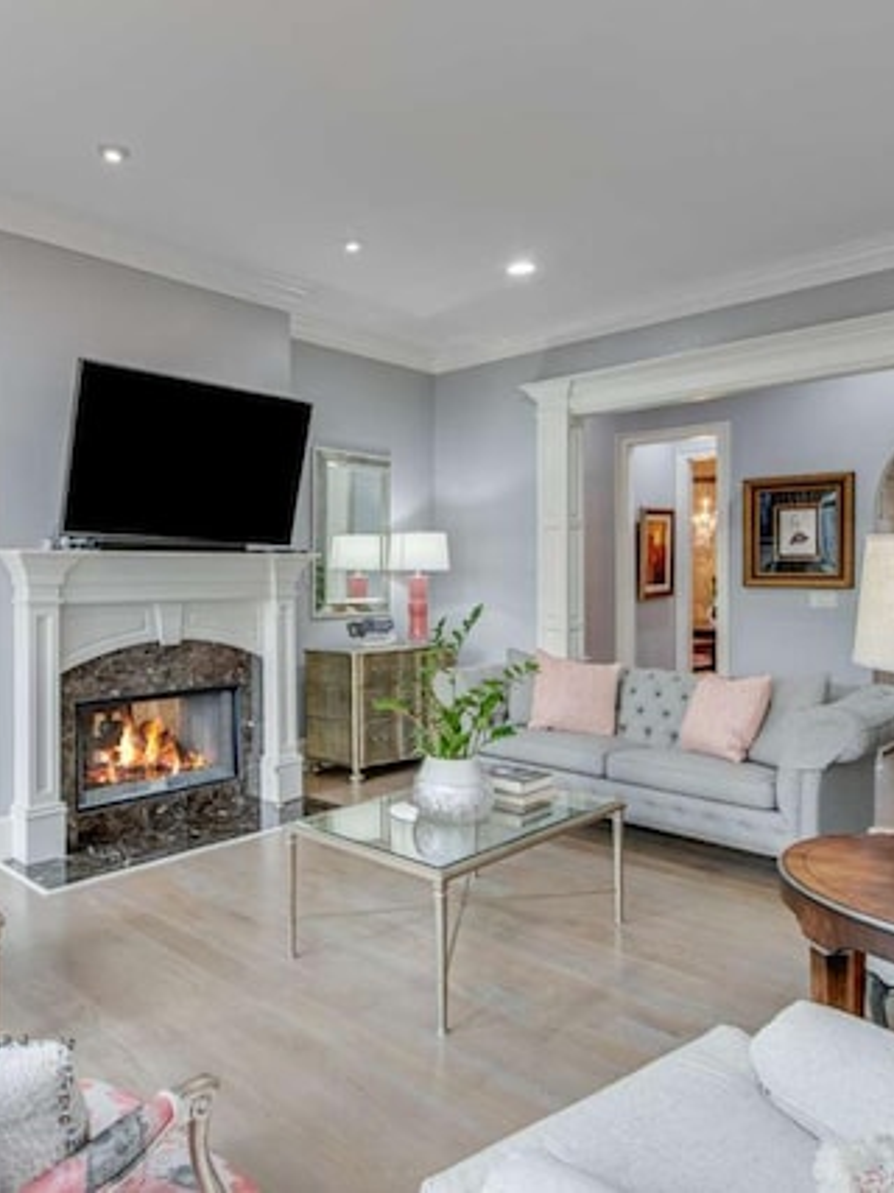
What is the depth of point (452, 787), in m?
3.104
